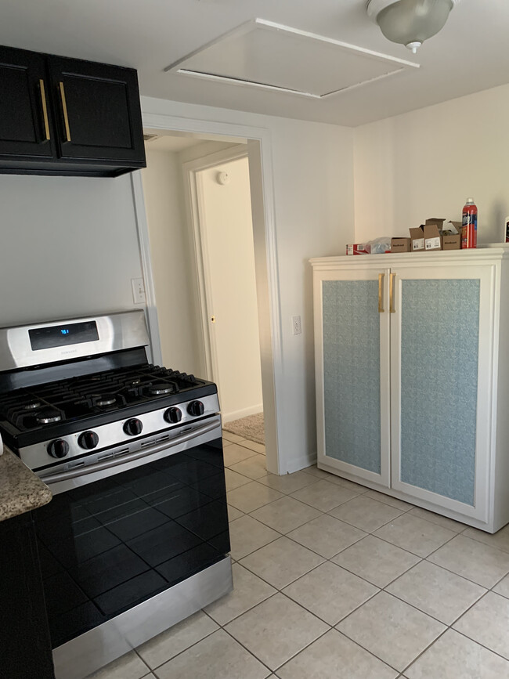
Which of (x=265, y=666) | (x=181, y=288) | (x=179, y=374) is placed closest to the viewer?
(x=265, y=666)

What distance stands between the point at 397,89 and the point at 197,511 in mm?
2226

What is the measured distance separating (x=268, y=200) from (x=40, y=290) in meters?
1.41

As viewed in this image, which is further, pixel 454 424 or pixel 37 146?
pixel 454 424

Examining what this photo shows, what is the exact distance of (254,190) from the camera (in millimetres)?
3078

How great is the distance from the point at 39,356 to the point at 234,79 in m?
1.48

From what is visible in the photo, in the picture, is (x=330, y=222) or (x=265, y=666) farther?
(x=330, y=222)

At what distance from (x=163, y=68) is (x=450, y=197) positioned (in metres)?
1.75

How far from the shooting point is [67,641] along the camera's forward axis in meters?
1.75

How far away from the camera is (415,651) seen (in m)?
1.87

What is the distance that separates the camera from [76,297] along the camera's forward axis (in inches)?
94.7

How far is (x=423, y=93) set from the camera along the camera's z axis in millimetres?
2705

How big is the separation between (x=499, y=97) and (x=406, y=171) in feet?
2.13

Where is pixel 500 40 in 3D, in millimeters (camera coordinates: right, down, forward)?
(954, -1158, 2006)

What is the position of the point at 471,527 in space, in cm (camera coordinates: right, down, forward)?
(110, 95, 263)

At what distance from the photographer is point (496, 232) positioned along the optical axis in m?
2.78

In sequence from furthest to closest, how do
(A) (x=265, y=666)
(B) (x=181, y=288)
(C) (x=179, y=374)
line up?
(B) (x=181, y=288) > (C) (x=179, y=374) > (A) (x=265, y=666)

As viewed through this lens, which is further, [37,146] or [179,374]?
[179,374]

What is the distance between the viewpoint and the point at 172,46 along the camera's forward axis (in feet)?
6.23

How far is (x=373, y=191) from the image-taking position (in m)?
3.39

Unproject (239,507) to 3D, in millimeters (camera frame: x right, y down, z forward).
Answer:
(-88, 966, 2973)

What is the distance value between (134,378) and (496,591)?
1761mm

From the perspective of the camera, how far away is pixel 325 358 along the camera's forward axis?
3.20 metres
